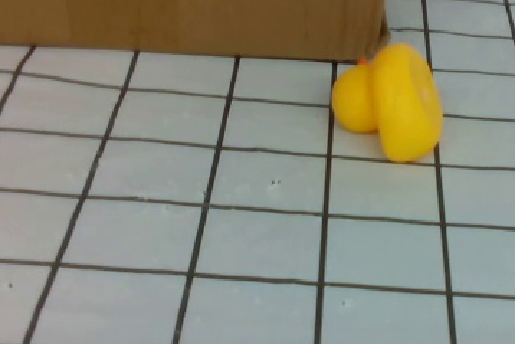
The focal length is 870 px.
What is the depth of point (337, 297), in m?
0.320
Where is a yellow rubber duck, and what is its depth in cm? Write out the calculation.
Position in the image: (386, 95)
Edge pixels: (366, 62), (417, 158)
Apparent size = √((417 - 366)² + (158 - 62)²) = 109 px
Physical size ≈ 4.8 cm
Distance = focal length × physical size / apparent size = 870 × 4.8 / 109 = 38.3 cm
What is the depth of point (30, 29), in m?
0.415
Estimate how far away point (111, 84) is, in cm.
40.7
